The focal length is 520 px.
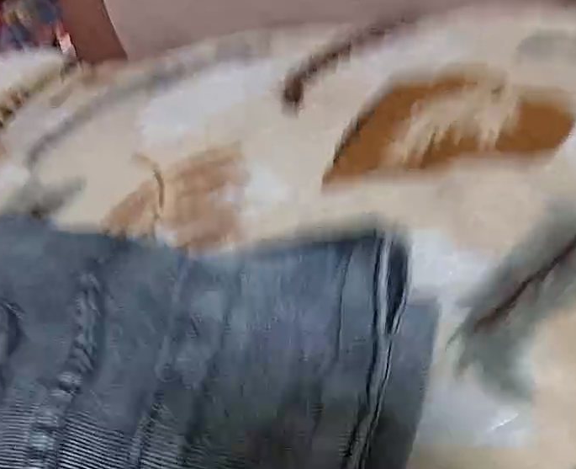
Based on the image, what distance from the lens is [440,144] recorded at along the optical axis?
10.67 inches

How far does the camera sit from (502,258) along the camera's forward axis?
20.5 centimetres

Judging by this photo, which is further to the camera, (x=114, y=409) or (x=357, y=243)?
(x=357, y=243)

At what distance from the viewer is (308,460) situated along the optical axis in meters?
0.125

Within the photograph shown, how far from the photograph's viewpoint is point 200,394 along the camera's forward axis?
0.476ft

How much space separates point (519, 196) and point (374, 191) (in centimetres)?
7.0

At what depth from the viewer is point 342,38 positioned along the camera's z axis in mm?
420

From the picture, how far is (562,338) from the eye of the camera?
16.9 cm

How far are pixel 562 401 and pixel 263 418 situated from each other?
0.334 feet

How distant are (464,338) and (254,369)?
0.081m

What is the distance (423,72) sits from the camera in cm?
33.9

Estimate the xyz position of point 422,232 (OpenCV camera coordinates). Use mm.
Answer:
(59, -2, 226)

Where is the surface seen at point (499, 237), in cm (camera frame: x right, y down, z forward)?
(9.1, -0.3, 21.4)

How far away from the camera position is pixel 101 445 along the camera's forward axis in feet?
0.456

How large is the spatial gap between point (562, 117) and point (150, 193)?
24.5cm

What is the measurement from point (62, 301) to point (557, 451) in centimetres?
18.1

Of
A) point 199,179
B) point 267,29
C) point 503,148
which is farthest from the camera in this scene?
point 267,29

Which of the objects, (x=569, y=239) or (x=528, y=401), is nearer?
(x=528, y=401)

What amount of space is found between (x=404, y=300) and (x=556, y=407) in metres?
0.064

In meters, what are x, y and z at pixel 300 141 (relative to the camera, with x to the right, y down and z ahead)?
(0.007, -0.055, 0.302)

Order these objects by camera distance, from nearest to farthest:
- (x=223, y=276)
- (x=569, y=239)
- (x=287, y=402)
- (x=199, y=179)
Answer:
(x=287, y=402) → (x=223, y=276) → (x=569, y=239) → (x=199, y=179)

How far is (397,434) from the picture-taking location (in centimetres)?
13.2
